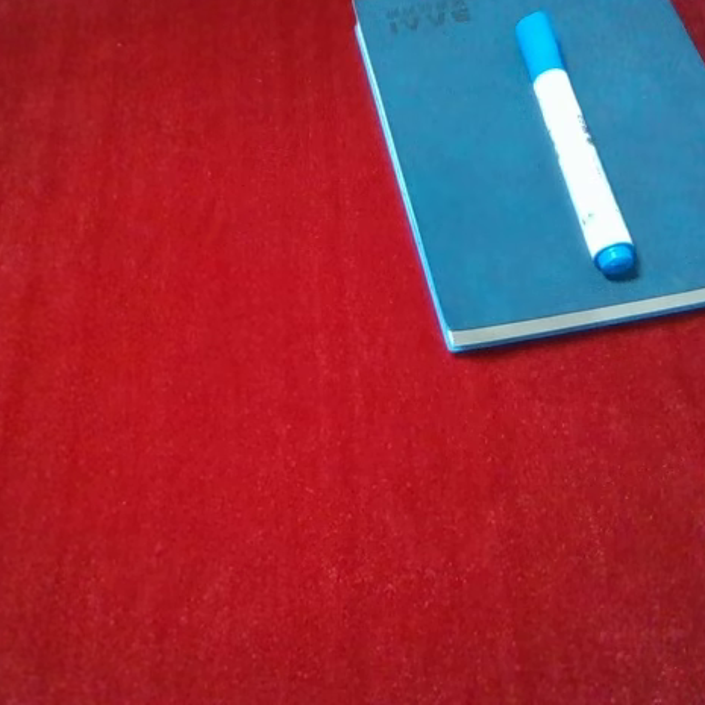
### will need to grip the pen, how wide is it
I need it in m.
0.015m

### From the camera, how far is the pen, in m?
0.375m

### Range to the blue notebook, in m?
0.388m

